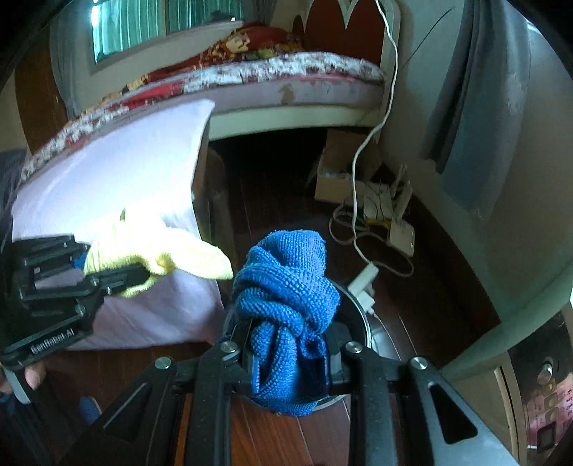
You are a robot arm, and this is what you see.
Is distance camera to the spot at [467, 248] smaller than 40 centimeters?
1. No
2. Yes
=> 1.
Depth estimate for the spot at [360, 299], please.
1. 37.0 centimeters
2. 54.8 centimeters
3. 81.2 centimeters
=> 2.
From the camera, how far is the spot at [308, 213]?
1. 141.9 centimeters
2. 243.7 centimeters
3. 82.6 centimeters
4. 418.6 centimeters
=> 3.
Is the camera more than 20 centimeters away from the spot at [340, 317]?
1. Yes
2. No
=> 1.
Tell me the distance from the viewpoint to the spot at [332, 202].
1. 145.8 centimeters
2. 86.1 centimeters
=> 2.
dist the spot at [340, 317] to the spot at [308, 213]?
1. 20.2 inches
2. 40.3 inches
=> 1.
